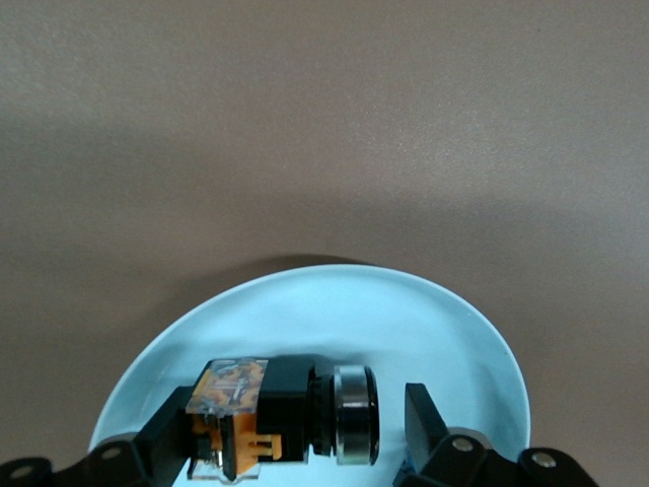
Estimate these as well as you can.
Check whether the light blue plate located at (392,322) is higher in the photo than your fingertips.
yes
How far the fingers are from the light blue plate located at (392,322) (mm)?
49 millimetres
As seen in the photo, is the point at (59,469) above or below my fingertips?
below
